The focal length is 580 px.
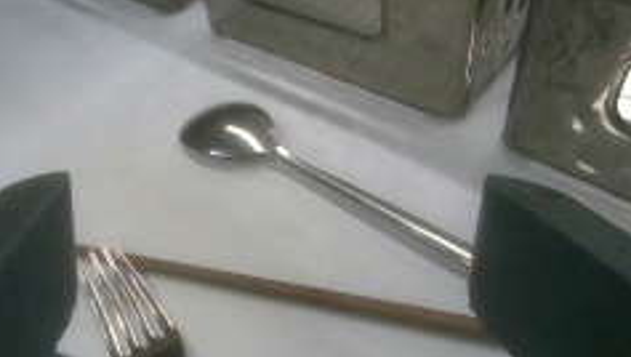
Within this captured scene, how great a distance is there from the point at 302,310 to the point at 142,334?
0.056 meters

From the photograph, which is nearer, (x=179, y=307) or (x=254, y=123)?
(x=179, y=307)

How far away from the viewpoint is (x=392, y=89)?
0.862ft

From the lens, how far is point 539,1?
196 mm

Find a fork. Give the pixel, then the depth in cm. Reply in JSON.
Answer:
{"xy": [137, 334], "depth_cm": 19.6}

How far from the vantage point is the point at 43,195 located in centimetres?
8.2

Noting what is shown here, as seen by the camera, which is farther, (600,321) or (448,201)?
(448,201)

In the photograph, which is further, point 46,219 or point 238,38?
point 238,38

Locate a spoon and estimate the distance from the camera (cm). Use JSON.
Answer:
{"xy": [230, 134], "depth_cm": 26.4}

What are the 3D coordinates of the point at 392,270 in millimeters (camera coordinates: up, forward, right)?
(-32, 212, 26)

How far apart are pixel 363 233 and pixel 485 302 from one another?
0.121 meters

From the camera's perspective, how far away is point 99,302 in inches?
8.14

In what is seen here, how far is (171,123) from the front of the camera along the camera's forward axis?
0.897 ft

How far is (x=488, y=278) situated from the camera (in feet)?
0.332

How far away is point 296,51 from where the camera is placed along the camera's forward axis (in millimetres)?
286

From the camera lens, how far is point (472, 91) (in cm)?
25.4

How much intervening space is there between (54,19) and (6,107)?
87 millimetres

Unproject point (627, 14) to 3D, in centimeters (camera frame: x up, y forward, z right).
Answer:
(4.7, 18.0, 8.7)

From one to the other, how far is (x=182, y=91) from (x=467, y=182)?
0.144 meters
